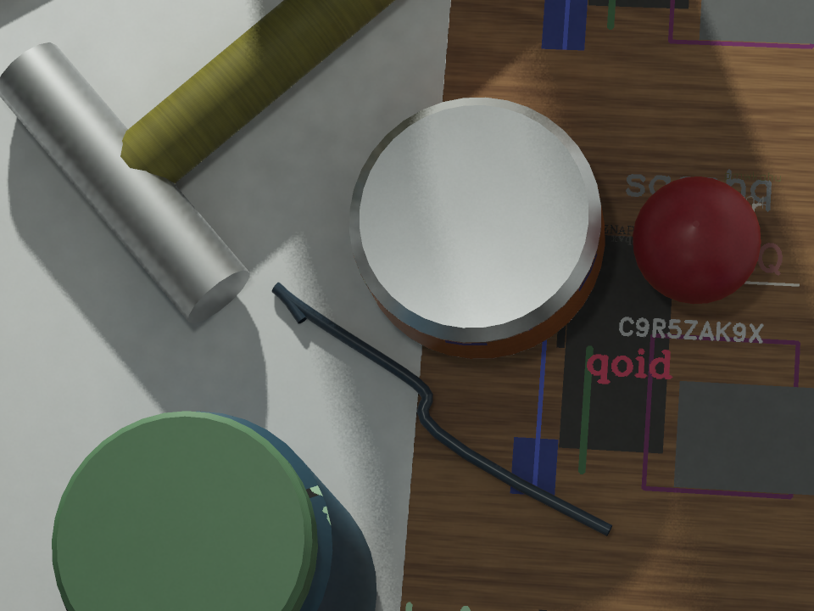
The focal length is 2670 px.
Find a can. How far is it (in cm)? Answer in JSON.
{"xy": [477, 227], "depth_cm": 89.0}
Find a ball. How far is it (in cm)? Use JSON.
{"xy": [696, 240], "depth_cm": 87.4}
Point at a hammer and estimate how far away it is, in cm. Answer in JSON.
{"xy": [175, 139], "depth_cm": 92.1}
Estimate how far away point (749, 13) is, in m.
0.934
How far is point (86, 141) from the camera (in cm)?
92.2
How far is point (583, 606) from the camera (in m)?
0.894
